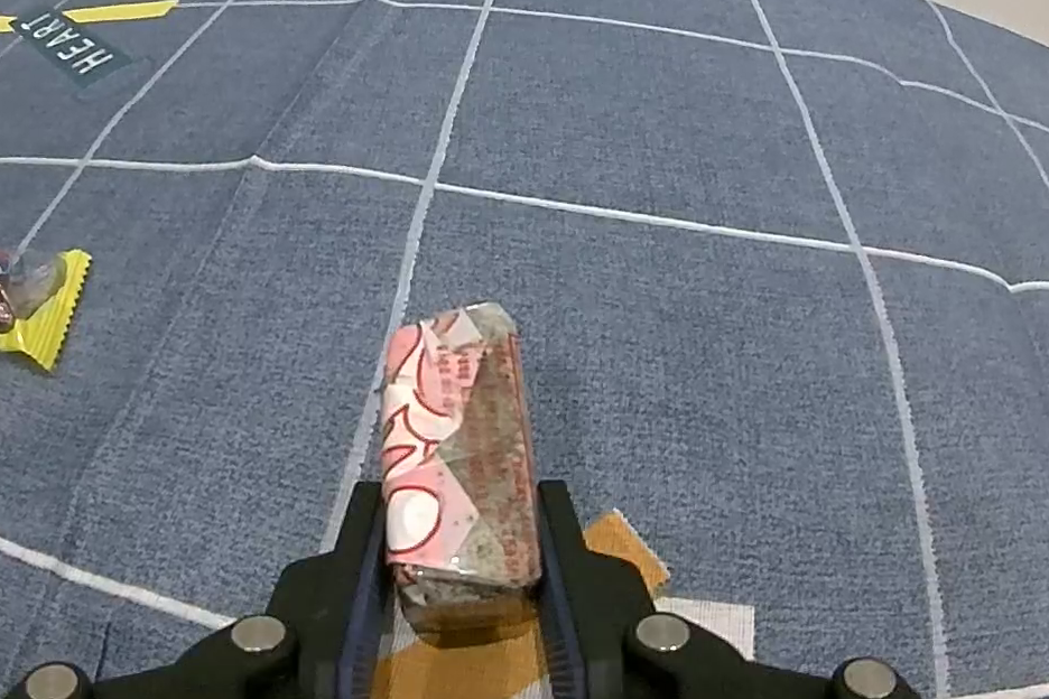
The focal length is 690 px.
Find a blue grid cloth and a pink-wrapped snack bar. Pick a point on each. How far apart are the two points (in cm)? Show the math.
Blue grid cloth: at (957, 397), depth: about 14.0 cm
Pink-wrapped snack bar: at (458, 483), depth: about 10.3 cm
Offset in the image plane: about 12.6 cm
Depth offset = 14.0 - 10.3 = 3.7 cm
Straight-line distance = sqrt(offset in the image plane^2 + depth offset^2) = sqrt(12.6^2 + 3.7^2) = 13.1 cm
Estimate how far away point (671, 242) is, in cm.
17.6
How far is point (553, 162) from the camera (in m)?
0.20
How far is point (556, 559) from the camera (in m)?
0.09
